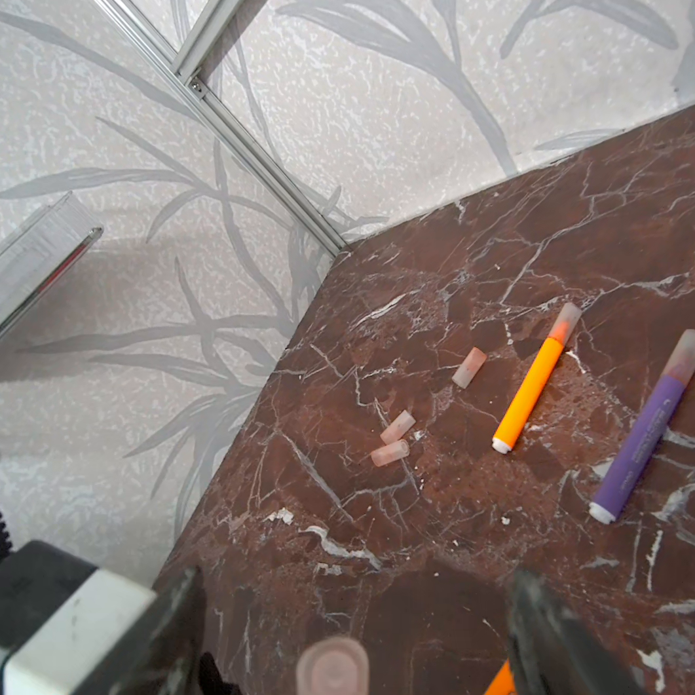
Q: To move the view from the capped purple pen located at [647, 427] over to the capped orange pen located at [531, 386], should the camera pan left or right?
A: left
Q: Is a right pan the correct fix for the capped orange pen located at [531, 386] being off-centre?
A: yes
